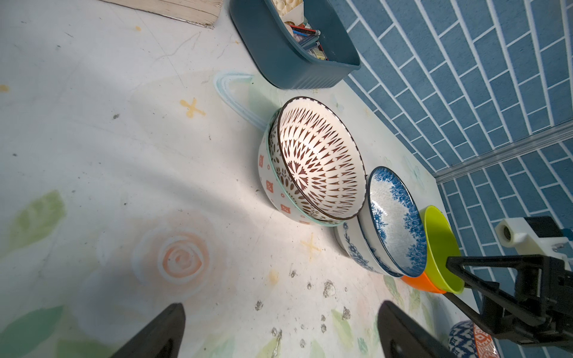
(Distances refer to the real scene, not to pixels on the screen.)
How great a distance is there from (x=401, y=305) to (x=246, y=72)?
39.7 cm

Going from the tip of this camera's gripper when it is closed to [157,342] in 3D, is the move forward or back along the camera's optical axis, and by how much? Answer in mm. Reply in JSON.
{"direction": "back", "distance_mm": 23}

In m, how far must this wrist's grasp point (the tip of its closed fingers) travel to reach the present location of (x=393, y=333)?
0.047

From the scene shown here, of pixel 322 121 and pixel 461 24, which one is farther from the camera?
pixel 461 24

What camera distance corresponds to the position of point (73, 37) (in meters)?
0.153

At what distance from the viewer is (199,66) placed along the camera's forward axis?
220 mm

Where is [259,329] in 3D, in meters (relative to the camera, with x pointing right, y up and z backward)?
(-0.017, -0.106, -0.164)

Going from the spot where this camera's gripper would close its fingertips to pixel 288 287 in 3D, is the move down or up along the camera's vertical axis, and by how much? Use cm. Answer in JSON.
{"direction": "down", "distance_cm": 3.8}

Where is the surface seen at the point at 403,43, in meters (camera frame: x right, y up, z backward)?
(0.282, 0.315, -0.456)

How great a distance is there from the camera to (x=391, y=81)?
0.533 m

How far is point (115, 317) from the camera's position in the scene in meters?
0.115

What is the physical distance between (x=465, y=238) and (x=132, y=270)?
911 millimetres

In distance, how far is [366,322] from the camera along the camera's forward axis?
0.817 ft

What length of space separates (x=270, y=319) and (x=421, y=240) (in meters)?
0.209

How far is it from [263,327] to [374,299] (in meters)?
0.183

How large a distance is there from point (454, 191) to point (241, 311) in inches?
34.60

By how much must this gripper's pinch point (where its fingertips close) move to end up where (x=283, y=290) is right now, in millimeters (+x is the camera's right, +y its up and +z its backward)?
(3, -39, -96)

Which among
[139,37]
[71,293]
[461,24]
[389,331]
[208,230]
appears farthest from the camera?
[461,24]

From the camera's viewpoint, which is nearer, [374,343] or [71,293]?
[71,293]

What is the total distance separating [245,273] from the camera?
0.568ft

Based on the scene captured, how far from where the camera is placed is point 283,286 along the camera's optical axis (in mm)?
193

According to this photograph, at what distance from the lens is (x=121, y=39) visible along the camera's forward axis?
175 millimetres

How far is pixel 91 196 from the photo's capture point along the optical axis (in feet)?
0.419

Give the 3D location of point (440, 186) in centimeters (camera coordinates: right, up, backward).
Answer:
(61.3, 1.5, -76.6)

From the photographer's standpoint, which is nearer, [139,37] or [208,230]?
[208,230]

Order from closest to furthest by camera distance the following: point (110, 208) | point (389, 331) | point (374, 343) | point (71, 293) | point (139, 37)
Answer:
point (389, 331), point (71, 293), point (110, 208), point (139, 37), point (374, 343)

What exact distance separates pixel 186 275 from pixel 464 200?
0.906 metres
